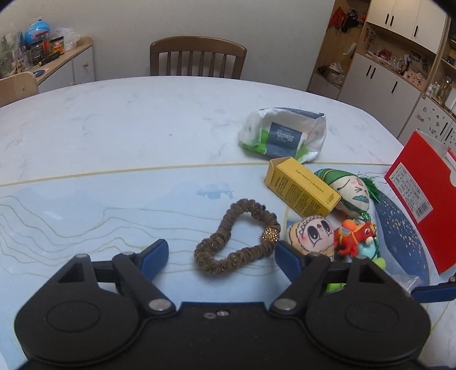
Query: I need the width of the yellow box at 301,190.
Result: 0.042m
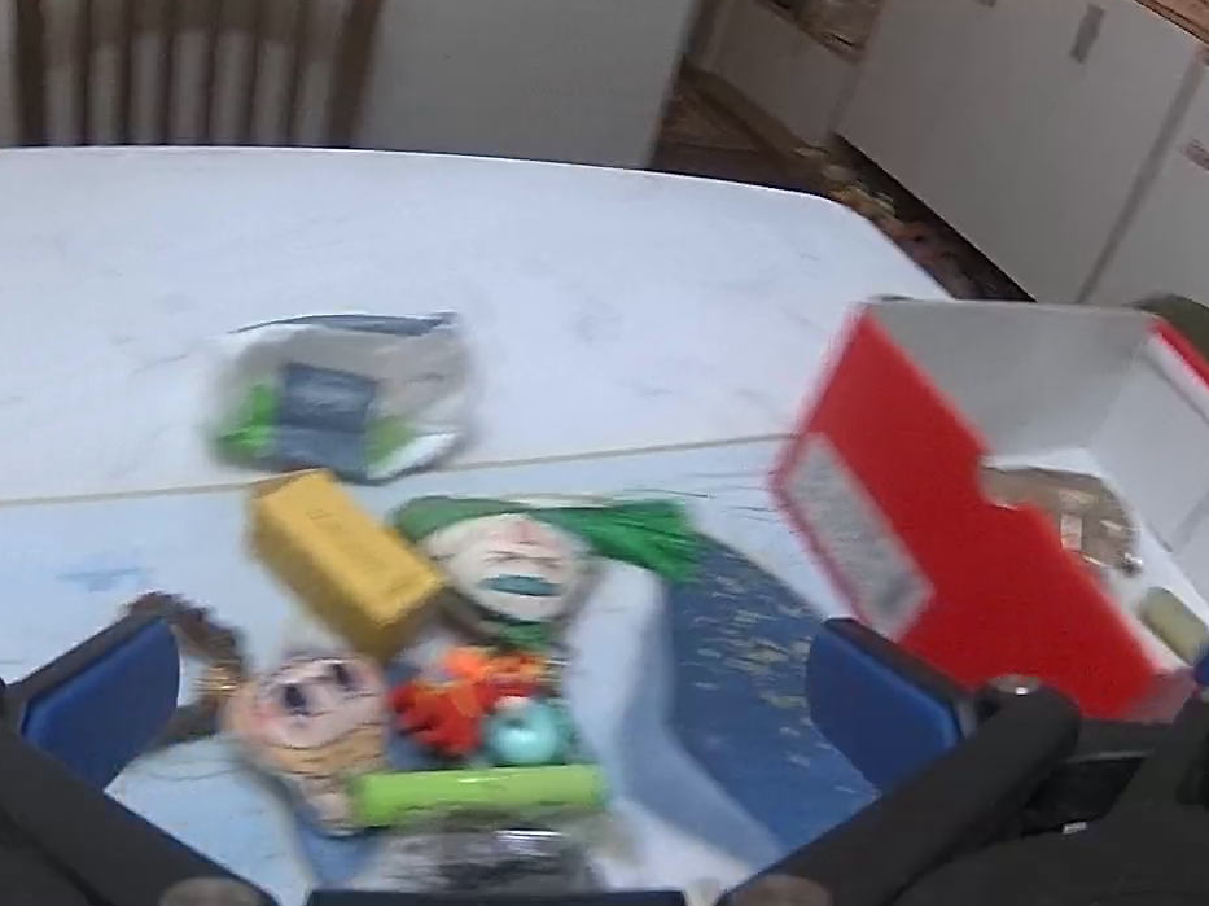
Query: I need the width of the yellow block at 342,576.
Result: 0.038m
